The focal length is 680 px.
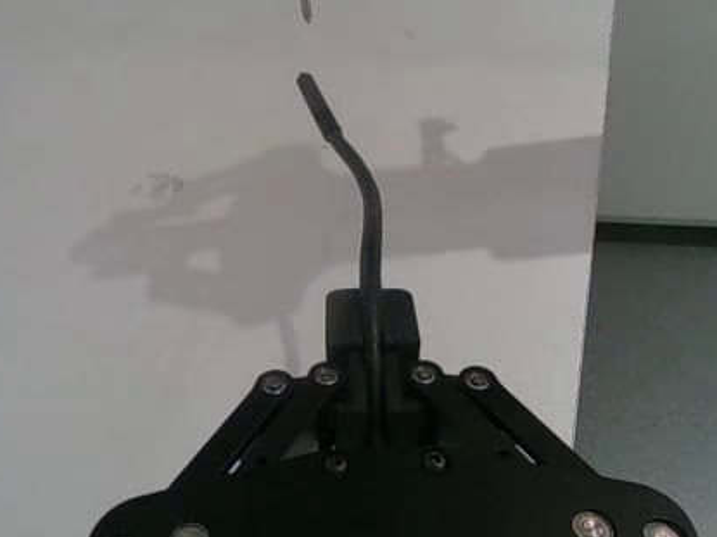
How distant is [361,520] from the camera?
0.336 ft

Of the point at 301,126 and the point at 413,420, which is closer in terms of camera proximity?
the point at 413,420

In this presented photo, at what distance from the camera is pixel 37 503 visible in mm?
264

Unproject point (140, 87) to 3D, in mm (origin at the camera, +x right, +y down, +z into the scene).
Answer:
(-136, -114, 422)

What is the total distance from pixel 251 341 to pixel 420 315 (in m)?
0.07

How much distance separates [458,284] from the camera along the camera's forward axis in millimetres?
306

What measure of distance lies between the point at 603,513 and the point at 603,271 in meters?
1.22

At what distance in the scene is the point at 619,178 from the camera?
1158 millimetres

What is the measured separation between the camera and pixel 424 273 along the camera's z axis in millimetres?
312

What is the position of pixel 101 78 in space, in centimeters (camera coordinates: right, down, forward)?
(-16.6, -12.2, 43.2)

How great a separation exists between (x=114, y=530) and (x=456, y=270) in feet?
0.75

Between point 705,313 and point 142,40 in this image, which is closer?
point 142,40

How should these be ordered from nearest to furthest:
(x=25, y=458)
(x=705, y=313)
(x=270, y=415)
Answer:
(x=270, y=415) < (x=25, y=458) < (x=705, y=313)

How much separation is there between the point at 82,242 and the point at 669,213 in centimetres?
110.1

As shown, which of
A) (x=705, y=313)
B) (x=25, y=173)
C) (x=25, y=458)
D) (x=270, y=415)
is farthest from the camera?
(x=705, y=313)

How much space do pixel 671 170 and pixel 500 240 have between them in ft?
3.06

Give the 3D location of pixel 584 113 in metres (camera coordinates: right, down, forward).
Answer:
(0.123, -0.085, 0.372)

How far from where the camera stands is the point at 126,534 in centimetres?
10.1

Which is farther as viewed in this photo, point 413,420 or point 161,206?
point 161,206

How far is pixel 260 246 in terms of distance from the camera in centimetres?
33.1

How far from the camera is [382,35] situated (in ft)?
1.42

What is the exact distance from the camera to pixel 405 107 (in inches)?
15.17

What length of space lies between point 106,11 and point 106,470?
353mm
